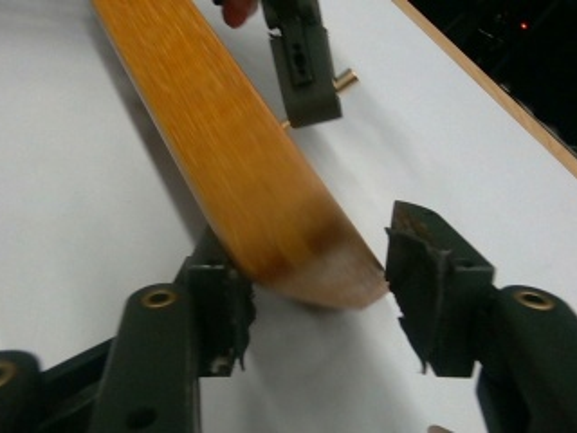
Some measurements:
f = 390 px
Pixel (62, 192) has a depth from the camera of 15.6 cm.
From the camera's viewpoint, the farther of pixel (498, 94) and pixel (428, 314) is pixel (498, 94).
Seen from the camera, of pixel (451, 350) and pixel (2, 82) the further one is pixel (2, 82).
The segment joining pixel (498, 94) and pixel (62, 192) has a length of 41.1 cm.
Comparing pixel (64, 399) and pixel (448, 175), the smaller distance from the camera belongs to pixel (64, 399).
